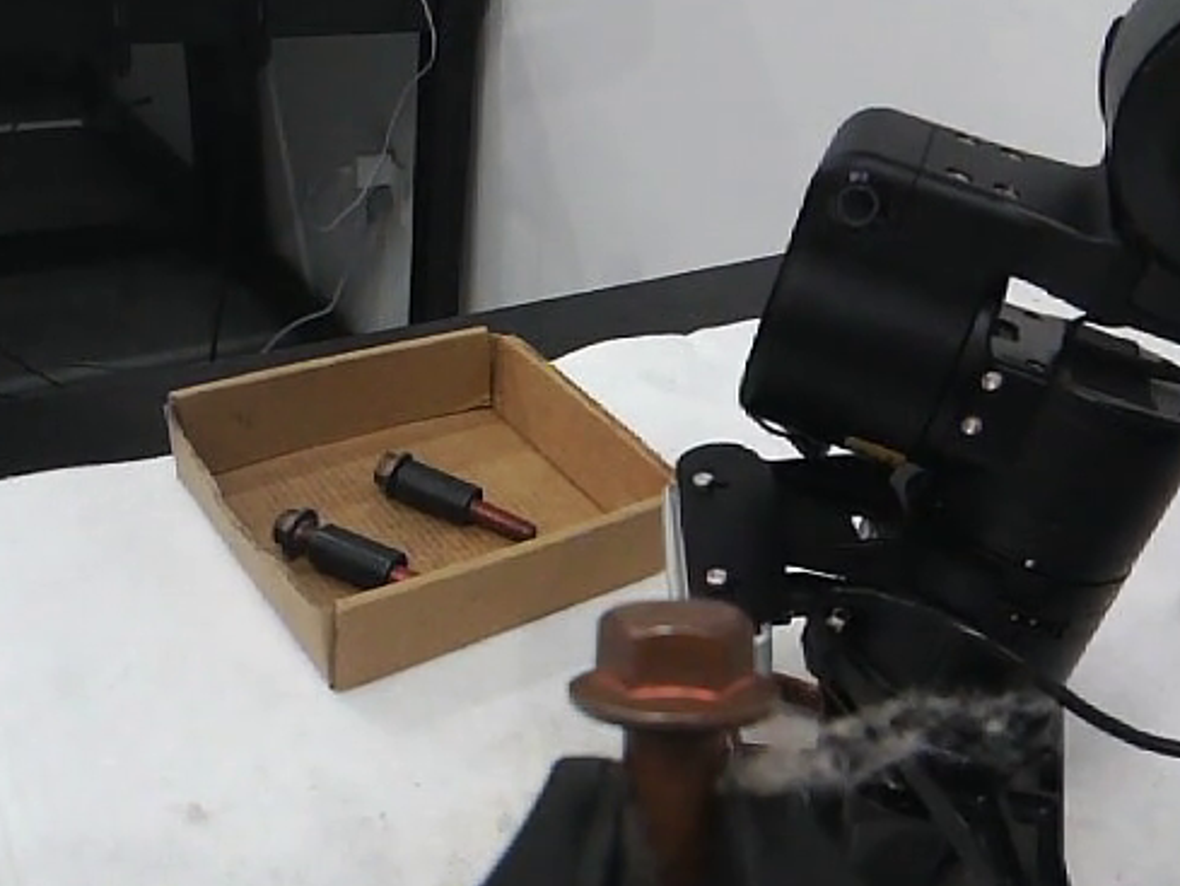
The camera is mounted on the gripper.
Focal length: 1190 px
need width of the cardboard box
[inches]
roughly 6.6 inches
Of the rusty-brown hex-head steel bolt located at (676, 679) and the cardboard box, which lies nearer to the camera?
Should be the rusty-brown hex-head steel bolt.
